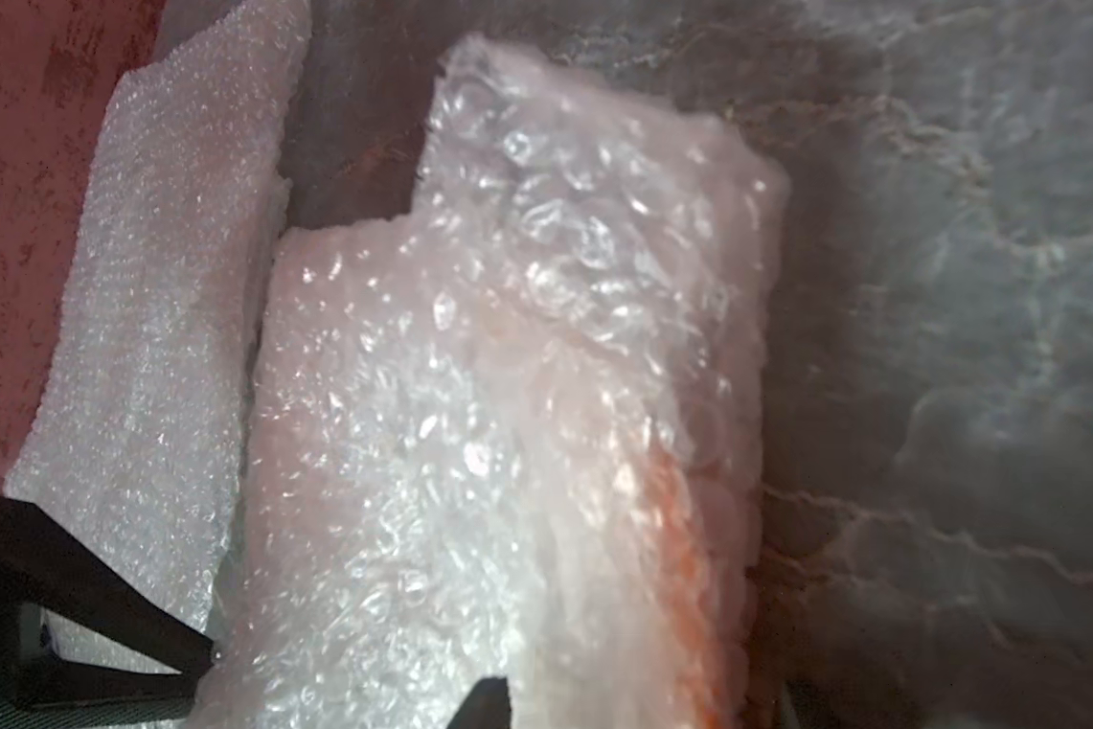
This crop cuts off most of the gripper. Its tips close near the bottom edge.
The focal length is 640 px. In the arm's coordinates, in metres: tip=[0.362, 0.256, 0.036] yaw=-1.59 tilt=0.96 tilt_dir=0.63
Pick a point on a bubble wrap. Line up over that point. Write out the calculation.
Bubble wrap: at (128, 464)
Spot straight below the gripper: (703, 698)
Gap right in the picture ≈ -0.324 m
Gap up in the picture ≈ 0.051 m
Picture right, in the arm's axes = (cos(yaw), sin(yaw)) = (cos(-1.59), sin(-1.59)) = (-0.019, -1.000)
Picture up, in the arm's axes = (-sin(yaw), cos(yaw)) = (1.000, -0.019)
Move = gap right × picture right + gap up × picture up = -0.324 × (-0.019, -1.000) + 0.051 × (1.000, -0.019) = (0.057, 0.323) m
Target = tip + move = (0.362, 0.256) + (0.057, 0.323) = (0.419, 0.579) m
Distance to move = √(0.057² + 0.323²) = 0.328 m
Already lined up (within 0.02 m)? 0.328 ≥ 0.02, so no
